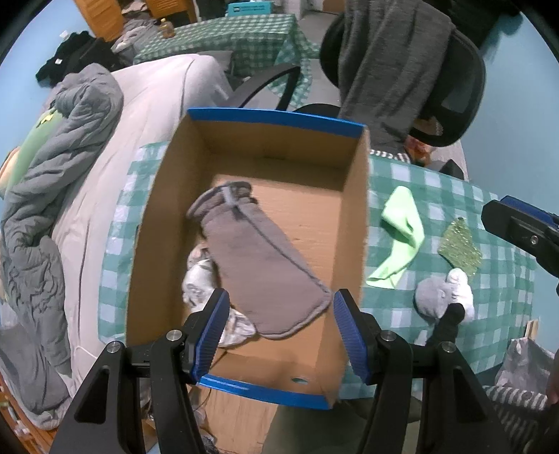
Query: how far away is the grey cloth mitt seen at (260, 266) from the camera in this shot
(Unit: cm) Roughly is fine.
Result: 26 cm or so.
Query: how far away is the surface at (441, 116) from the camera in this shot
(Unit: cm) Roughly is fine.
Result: 40 cm or so.
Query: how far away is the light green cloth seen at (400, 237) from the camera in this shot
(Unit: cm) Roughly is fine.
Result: 29 cm or so.
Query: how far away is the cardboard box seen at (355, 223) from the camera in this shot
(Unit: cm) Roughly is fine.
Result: 22 cm or so.
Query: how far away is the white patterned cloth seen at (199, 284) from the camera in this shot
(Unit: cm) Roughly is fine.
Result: 25 cm or so.
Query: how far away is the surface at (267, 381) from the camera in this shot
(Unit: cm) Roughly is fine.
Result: 19 cm or so.
